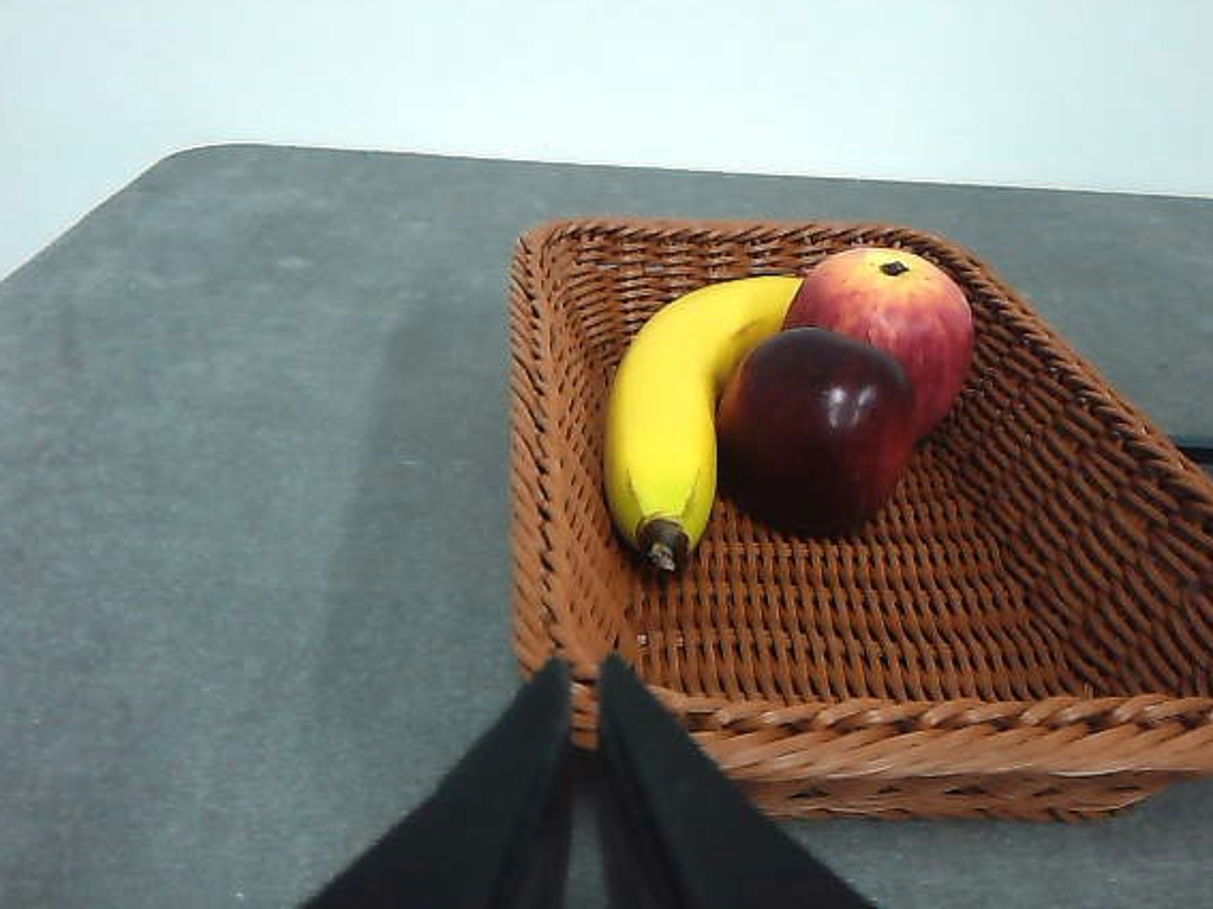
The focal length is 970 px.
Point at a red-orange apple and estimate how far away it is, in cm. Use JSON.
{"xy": [880, 296], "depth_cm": 34.0}
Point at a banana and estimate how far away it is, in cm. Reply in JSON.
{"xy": [677, 366], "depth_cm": 33.8}
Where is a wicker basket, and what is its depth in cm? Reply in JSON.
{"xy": [1023, 644], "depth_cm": 28.9}
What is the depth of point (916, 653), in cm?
28.3
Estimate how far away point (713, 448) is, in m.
0.31
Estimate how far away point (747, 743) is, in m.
0.19
